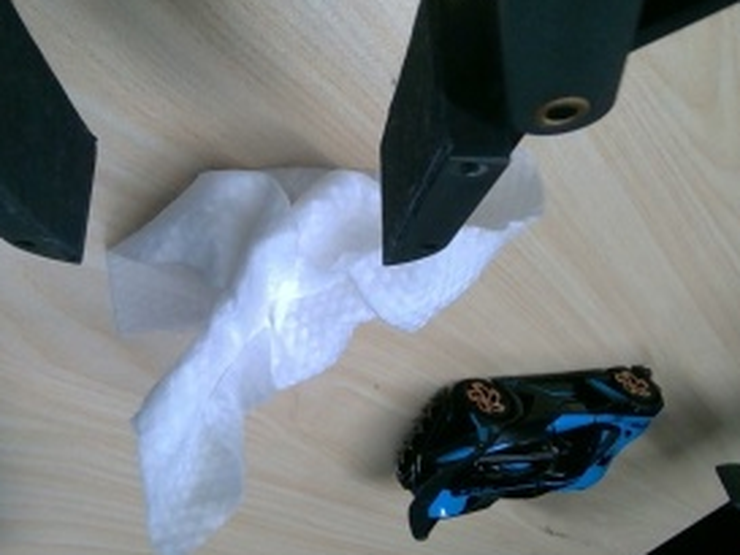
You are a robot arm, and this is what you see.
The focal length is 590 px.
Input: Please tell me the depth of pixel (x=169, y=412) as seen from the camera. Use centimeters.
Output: 12
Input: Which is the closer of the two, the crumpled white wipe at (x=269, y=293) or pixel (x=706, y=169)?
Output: crumpled white wipe at (x=269, y=293)
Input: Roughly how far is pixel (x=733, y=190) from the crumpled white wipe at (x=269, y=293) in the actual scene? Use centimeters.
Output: 20
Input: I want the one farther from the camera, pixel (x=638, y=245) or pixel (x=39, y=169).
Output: pixel (x=638, y=245)
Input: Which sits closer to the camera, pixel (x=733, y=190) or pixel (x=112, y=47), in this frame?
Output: pixel (x=112, y=47)
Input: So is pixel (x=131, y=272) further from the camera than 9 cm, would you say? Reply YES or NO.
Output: YES
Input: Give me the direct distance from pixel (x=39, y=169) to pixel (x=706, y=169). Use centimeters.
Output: 23
